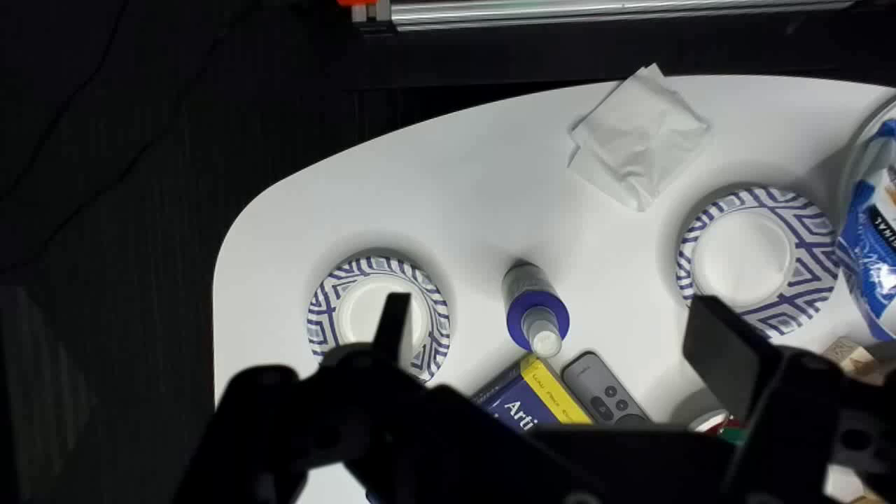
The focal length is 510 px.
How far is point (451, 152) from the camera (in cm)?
53.5
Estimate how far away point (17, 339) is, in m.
1.400
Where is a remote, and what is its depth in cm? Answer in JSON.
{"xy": [602, 394], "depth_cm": 55.6}
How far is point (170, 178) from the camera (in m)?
1.294
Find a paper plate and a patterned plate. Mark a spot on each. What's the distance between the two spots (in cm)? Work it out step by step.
Paper plate: at (757, 260), depth ~ 52.8 cm
Patterned plate: at (374, 274), depth ~ 54.8 cm
Difference across the image ~ 39.7 cm
Depth difference = 54.8 - 52.8 = 2.0 cm
Distance = sqrt(difference across the image**2 + depth difference**2) = sqrt(39.7**2 + 2.0**2) = 39.8 cm
